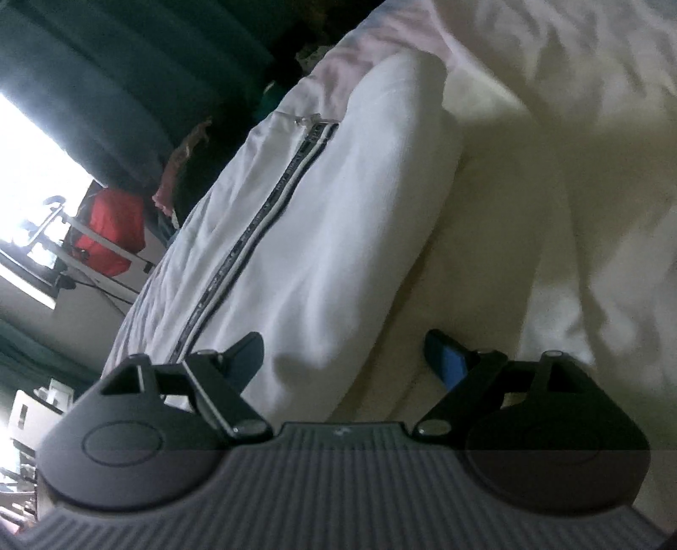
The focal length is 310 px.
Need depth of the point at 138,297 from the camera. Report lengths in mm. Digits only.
486
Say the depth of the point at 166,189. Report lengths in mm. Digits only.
1073
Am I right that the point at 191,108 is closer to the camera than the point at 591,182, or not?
no
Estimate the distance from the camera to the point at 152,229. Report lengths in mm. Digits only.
1145
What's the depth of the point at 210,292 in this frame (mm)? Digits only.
311
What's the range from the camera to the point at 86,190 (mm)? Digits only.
1110
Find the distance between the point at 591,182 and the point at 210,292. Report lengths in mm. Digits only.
337
